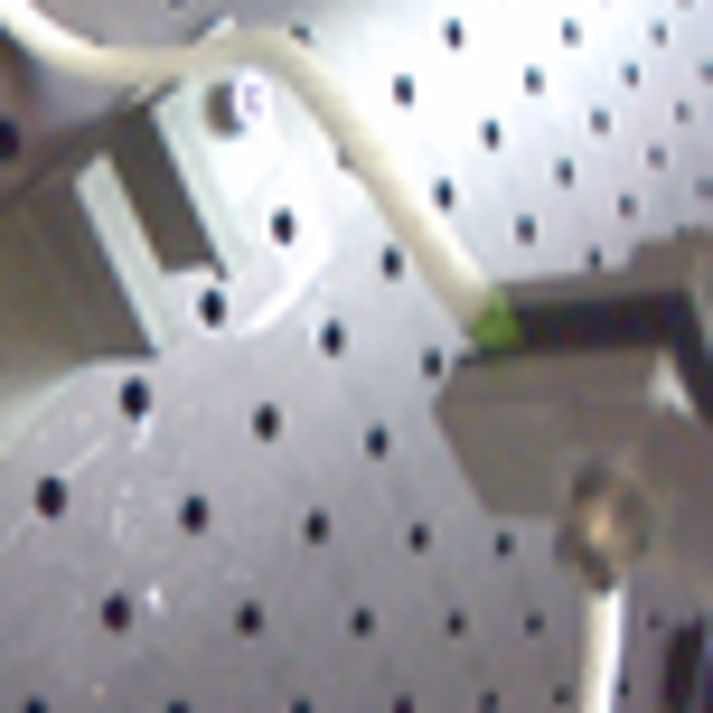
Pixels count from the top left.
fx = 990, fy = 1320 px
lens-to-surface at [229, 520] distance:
22.1 cm
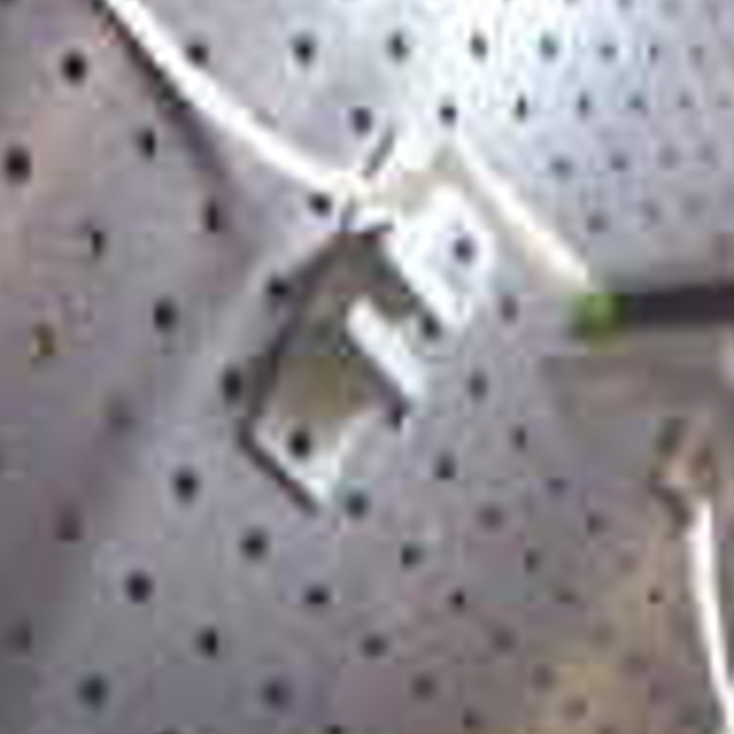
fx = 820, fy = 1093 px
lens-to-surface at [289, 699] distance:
23.3 cm
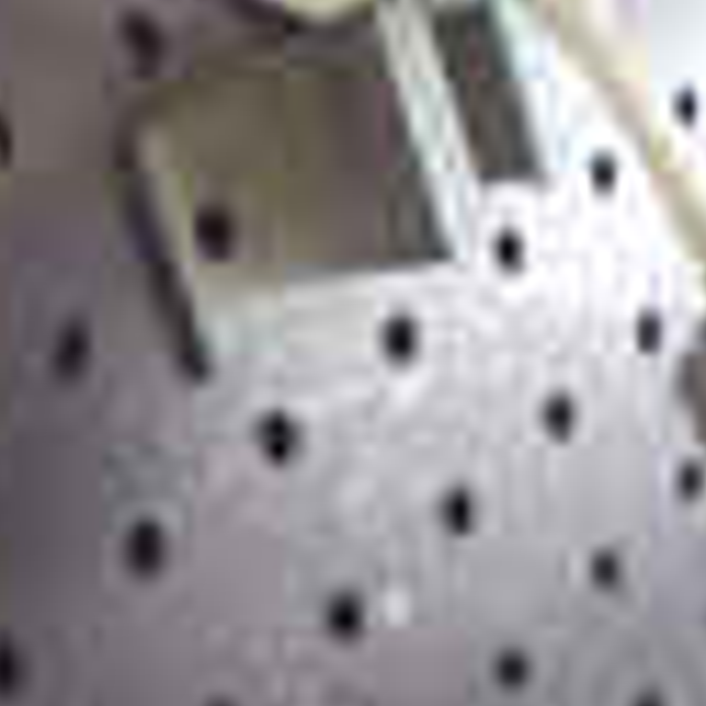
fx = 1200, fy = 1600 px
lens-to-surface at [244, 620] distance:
18.0 cm
